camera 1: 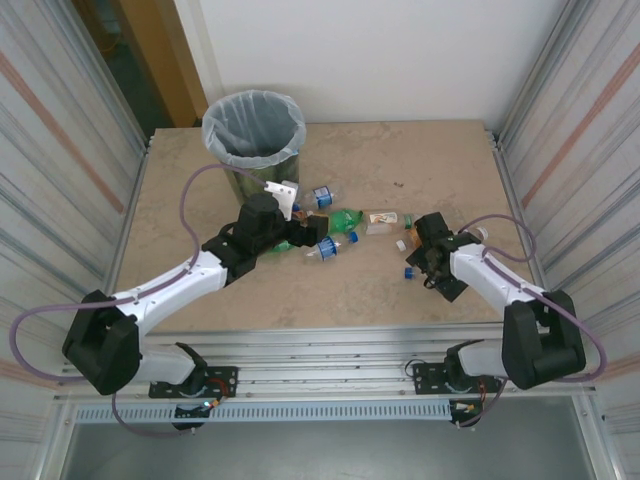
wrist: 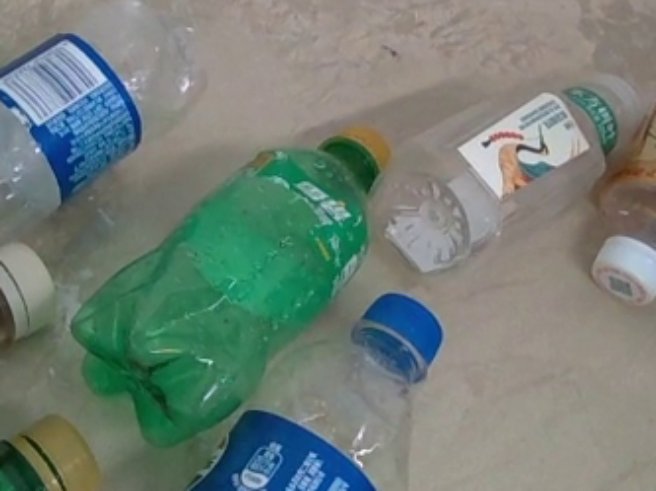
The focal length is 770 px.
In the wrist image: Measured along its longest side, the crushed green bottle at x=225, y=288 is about twelve centimetres.
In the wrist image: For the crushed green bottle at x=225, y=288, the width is five centimetres.
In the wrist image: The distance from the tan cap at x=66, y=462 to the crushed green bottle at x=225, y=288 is seven centimetres.
